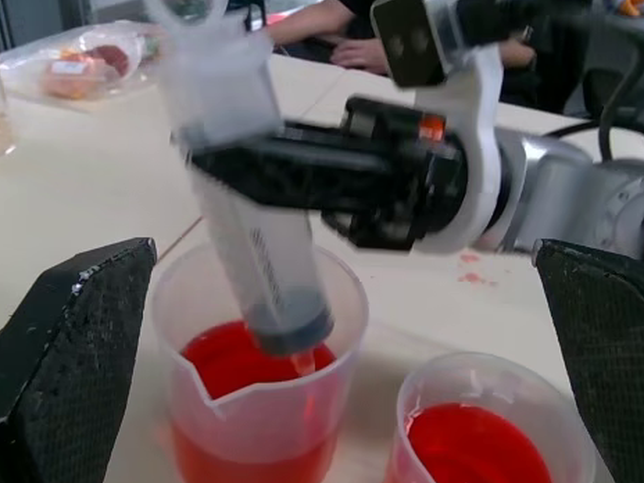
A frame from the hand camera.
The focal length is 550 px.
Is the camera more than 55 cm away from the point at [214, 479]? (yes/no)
no
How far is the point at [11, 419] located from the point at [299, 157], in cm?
13.3 cm
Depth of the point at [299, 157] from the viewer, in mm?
178 mm
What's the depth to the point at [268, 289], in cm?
21.9 cm
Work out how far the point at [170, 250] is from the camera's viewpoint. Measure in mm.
404 mm
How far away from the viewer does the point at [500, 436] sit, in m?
0.253 m
